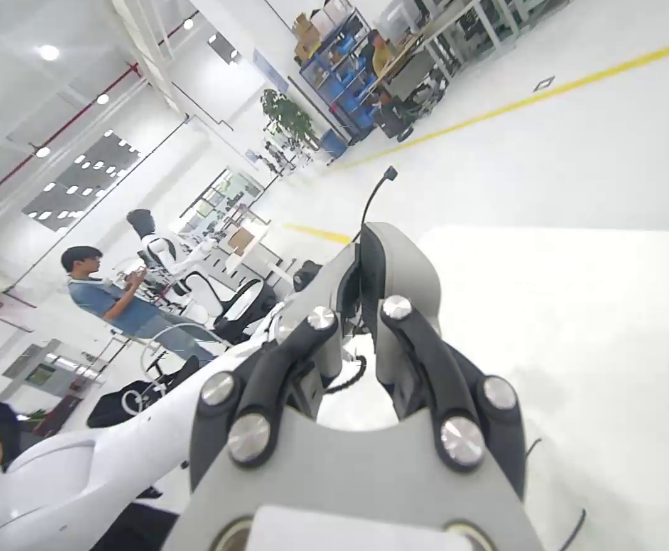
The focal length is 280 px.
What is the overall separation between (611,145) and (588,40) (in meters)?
1.305

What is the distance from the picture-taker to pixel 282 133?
18.229 feet

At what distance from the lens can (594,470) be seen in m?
0.255

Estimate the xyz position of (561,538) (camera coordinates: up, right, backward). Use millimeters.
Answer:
(-222, 196, -252)

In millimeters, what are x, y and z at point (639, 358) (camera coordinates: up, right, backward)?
(-82, 305, -265)

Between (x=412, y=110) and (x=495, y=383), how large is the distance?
4110 millimetres

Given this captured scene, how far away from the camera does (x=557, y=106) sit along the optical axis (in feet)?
5.067

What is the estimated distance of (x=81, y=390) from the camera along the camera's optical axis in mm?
4690

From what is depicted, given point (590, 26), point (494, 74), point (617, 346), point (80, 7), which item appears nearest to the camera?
point (617, 346)

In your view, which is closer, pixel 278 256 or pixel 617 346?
pixel 617 346

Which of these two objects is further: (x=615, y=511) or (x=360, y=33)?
(x=360, y=33)

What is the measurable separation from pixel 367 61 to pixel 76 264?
4.444m

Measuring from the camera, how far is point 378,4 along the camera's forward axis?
3.890 m

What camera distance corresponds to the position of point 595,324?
30.6cm

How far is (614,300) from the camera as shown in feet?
0.997

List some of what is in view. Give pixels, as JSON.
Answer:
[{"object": "zip tie", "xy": [391, 173]}]

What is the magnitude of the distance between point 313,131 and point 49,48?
3.952 m

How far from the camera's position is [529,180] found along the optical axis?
1.401 meters
